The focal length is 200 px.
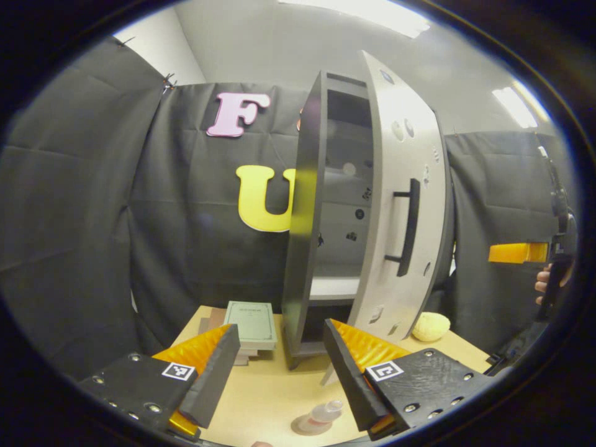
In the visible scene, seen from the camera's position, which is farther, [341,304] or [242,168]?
[242,168]

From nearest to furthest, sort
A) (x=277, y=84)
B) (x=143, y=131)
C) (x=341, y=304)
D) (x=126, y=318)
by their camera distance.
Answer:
1. (x=341, y=304)
2. (x=126, y=318)
3. (x=143, y=131)
4. (x=277, y=84)

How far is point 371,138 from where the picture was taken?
730 mm

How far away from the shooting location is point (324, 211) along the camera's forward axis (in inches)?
28.06

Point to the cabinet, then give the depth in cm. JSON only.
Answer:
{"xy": [313, 230], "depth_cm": 42.7}

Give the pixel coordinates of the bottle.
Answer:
(325,414)

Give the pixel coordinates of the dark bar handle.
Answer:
(410,226)

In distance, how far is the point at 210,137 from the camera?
810mm

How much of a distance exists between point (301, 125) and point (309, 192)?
1.250 ft

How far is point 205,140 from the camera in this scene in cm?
80.2

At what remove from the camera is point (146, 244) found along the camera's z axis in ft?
2.362

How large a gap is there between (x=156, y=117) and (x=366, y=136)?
3.434 ft

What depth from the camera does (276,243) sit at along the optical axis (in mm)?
889

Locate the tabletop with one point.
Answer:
(270, 397)

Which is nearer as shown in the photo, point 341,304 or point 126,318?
point 341,304

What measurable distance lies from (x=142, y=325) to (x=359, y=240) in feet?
3.813

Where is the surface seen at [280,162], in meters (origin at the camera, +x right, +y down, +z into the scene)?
(-0.079, -0.323, 0.890)

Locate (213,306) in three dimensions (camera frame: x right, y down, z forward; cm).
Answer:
(-40.0, 45.4, 81.4)

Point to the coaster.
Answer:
[302, 427]

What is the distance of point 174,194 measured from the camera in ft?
2.488

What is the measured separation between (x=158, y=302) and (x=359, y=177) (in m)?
1.133

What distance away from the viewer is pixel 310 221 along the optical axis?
17.50 inches
